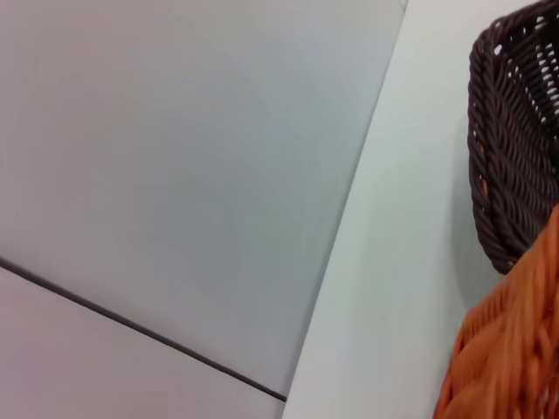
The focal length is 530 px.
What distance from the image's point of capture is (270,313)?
1.287ft

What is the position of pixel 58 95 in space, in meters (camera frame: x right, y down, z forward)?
(-0.107, -0.058, 0.269)

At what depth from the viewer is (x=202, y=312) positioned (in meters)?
0.34

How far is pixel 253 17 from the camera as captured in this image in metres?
0.38

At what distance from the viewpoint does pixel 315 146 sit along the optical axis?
0.44 metres

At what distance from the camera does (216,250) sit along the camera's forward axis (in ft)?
1.14

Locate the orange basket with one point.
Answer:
(511, 358)

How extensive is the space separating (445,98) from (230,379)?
29.3cm

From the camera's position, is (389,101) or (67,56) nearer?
(67,56)

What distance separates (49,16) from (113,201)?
0.10 metres

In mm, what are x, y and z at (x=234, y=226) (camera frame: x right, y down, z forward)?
(-27, 10, 361)

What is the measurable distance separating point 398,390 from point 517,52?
0.23m

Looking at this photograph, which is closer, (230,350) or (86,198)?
(86,198)

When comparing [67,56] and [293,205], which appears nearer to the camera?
[67,56]

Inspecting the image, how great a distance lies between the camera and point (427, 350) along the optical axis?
35.9 cm

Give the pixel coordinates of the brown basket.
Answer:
(515,148)

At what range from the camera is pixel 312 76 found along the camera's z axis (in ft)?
1.44

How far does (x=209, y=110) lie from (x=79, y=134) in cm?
9.5

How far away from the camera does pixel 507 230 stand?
0.868 ft
